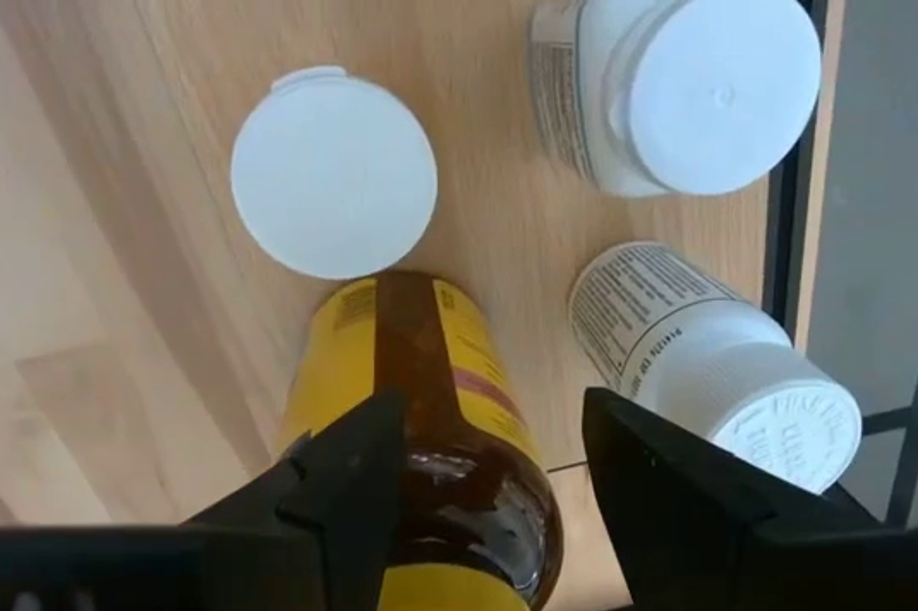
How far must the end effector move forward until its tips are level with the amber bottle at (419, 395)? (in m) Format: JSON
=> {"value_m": 0.017}
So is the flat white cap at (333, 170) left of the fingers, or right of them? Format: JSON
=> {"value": "left"}
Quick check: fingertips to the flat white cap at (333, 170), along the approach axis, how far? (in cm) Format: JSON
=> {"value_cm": 2.7}
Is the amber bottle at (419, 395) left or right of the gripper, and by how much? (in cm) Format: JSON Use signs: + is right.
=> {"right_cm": -1.7}
